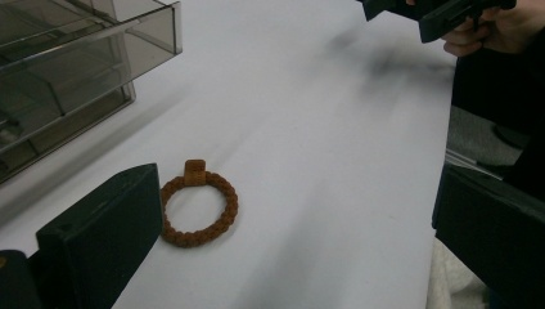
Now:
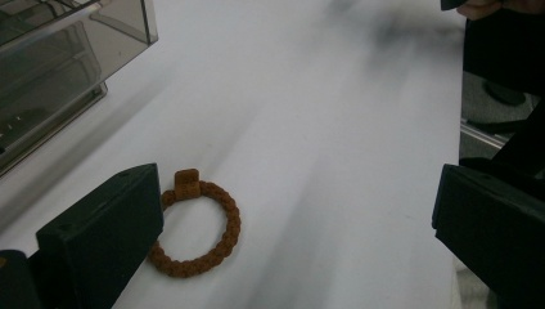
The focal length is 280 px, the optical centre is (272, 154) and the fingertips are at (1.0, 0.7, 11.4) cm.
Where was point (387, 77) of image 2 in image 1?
[380, 102]
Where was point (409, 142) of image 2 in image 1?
[398, 155]
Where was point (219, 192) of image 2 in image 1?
[221, 181]
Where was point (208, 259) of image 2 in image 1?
[207, 232]
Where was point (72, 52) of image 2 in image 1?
[112, 63]
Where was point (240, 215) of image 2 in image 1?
[239, 201]
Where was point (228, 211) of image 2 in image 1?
[228, 196]
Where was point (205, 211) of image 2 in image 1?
[208, 197]
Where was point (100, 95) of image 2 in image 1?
[129, 102]
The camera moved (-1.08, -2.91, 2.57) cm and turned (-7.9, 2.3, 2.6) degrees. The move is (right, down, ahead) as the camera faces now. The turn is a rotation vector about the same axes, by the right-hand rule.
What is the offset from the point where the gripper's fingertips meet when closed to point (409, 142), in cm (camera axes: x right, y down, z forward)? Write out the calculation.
In image 1: (398, 155)
Lens distortion: small
With the camera's turn undone = (398, 155) rotated by (7.9, -2.3, -2.6) degrees = (385, 111)
Shift in y = 111 - 142 = -31 px
Pixels from centre = 111 - 154 = -43 px
Depth = (focal length × move down - pixels from centre × move ahead) / shift = (280 × (-2.91) - (-43) × 2.57) / (-31) = (-814.8 - (-110.51)) / (-31) = -704.29 / (-31) = 22.7 cm
Right of the camera = (x - centre x) × depth / focal length = (409 - 272) × 22.7 / 280 = 11.1 cm
Down from the camera = (y - centre y) × depth / focal length = (142 - 154) × 22.7 / 280 = -1.0 cm
Offset = (right, down, depth) - fingertips = (11.1, -1.0, 22.7) - (1.0, 0.7, 11.4) = (10.1, -1.7, 11.3) cm
Between the fingers? no
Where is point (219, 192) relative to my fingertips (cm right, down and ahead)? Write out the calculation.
In image 1: (221, 181)
Lens distortion: small
With the camera's turn undone = (221, 181) rotated by (7.9, -2.3, -2.6) degrees = (210, 145)
Shift in y = 145 - 192 = -47 px
Pixels from centre = 145 - 154 = -9 px
Depth = (focal length × move down - pixels from centre × move ahead) / shift = (280 × (-2.91) - (-9) × 2.57) / (-47) = (-814.8 - (-23.13)) / (-47) = -791.67 / (-47) = 16.8 cm
Right of the camera = (x - centre x) × depth / focal length = (219 - 272) × 16.8 / 280 = -3.2 cm
Down from the camera = (y - centre y) × depth / focal length = (192 - 154) × 16.8 / 280 = 2.3 cm
Offset = (right, down, depth) - fingertips = (-3.2, 2.3, 16.8) - (1.0, 0.7, 11.4) = (-4.2, 1.6, 5.4) cm
Between the fingers? no
